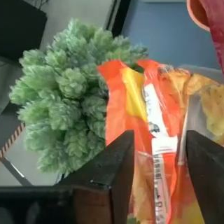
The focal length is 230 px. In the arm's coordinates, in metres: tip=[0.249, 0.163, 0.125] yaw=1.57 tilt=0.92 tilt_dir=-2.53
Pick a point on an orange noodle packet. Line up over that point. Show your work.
Orange noodle packet: at (221, 118)
Where the gripper would land: (166, 141)
Offset right in the picture ≈ 0.021 m
Offset up in the picture ≈ 0.013 m
Picture right, in the arm's axes = (cos(yaw), sin(yaw)) = (cos(1.57), sin(1.57)) = (0.001, 1.000)
Picture up, in the arm's axes = (-sin(yaw), cos(yaw)) = (-1.000, 0.001)
Move = offset right × picture right + offset up × picture up = 0.021 × (0.001, 1.000) + 0.013 × (-1.000, 0.001) = (-0.013, 0.021) m
Target = tip + move = (0.249, 0.163) + (-0.013, 0.021) = (0.236, 0.184) m
Distance to move = √((-0.013)² + 0.021²) = 0.025 m
Lined up already (within 0.02 m)? 0.025 ≥ 0.02, so no
